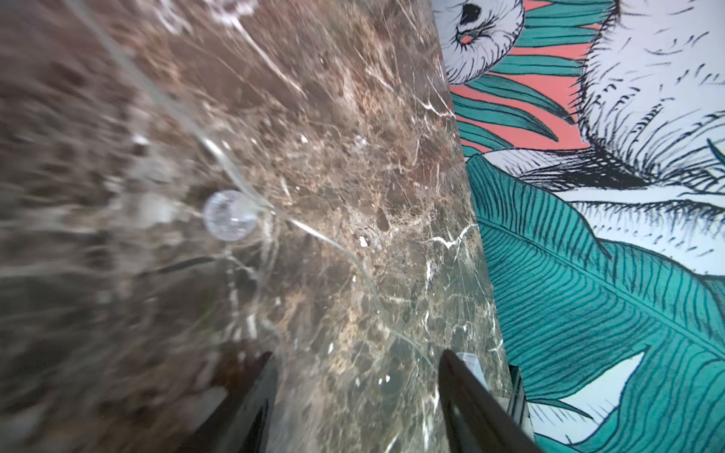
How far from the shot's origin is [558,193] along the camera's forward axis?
1.331ft

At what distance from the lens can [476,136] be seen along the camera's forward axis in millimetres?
483

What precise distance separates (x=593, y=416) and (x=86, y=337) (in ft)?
1.914

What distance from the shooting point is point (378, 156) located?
0.199 m

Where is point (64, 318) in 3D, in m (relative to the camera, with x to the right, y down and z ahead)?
(-0.071, 0.022, 0.062)

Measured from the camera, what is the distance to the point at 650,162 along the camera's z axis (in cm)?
34.5

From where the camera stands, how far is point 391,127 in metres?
0.228

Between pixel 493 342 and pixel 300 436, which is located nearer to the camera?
pixel 300 436

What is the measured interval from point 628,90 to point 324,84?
1.517 feet

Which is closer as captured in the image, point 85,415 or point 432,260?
point 85,415

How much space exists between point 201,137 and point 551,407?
0.581m

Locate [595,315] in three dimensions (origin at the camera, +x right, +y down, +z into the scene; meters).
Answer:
(0.356, 0.133, 0.376)

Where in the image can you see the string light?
(229, 214)

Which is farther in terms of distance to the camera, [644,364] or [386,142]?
[644,364]

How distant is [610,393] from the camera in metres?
0.367

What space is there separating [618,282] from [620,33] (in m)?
0.338

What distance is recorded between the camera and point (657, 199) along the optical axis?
341mm

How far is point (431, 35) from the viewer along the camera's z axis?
41.3 centimetres
